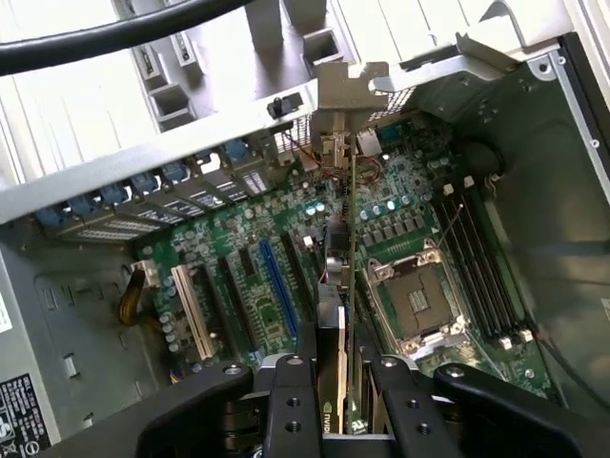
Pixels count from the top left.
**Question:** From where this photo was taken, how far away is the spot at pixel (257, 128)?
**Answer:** 203 mm

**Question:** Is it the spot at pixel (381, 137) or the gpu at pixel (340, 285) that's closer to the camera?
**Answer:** The gpu at pixel (340, 285)

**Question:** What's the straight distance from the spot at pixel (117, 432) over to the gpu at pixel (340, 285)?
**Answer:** 99 mm

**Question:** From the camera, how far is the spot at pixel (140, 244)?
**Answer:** 350 mm

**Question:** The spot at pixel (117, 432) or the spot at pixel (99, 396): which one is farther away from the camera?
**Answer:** The spot at pixel (99, 396)

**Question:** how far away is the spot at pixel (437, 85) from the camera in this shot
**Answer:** 262 mm

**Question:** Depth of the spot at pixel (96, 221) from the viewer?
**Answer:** 242 mm

